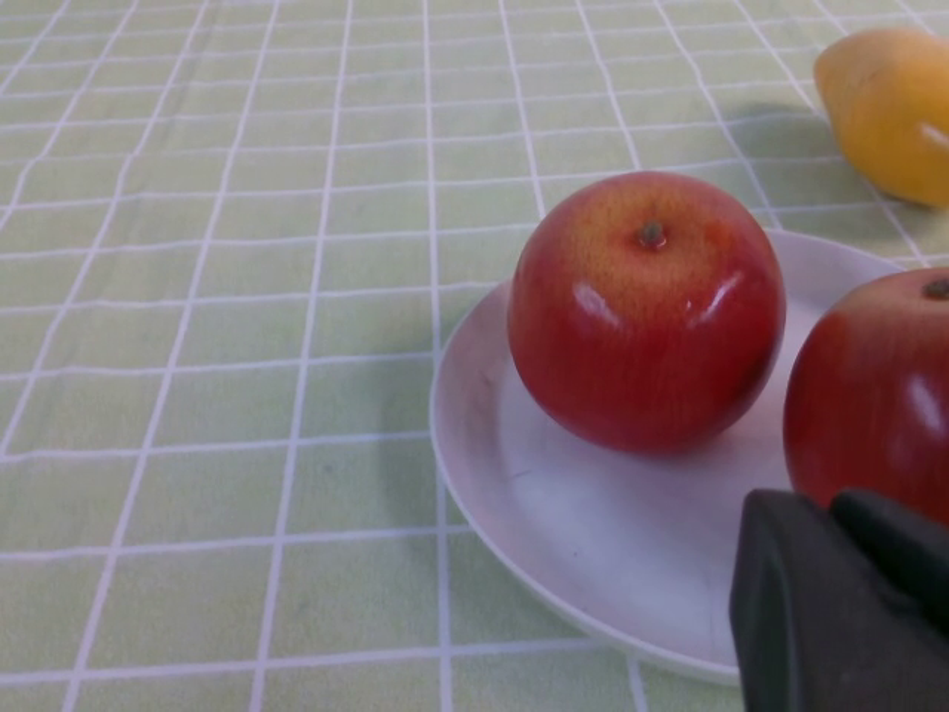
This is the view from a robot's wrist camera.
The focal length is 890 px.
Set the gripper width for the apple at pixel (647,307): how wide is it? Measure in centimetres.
7.6 cm or so.
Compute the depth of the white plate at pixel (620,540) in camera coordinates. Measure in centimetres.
The camera is 25.8 cm from the white plate at pixel (620,540).
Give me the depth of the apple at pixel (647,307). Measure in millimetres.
The apple at pixel (647,307) sits about 232 mm away.
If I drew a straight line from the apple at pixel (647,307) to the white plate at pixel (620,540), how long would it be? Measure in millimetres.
Around 70 mm, point to point.
